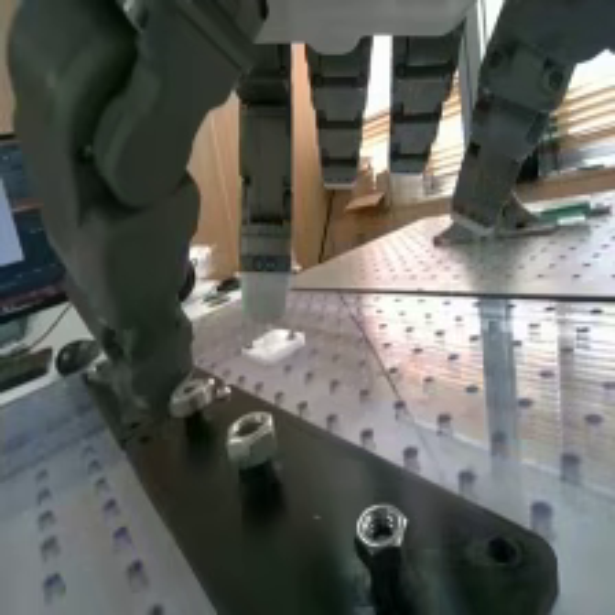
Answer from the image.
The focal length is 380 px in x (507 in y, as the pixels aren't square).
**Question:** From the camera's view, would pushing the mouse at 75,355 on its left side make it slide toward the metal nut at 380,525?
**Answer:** yes

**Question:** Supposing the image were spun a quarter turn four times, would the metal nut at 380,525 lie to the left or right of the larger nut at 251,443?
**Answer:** right

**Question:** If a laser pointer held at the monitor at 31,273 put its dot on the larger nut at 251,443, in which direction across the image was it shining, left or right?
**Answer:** right

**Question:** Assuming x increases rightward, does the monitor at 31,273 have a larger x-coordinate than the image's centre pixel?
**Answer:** no

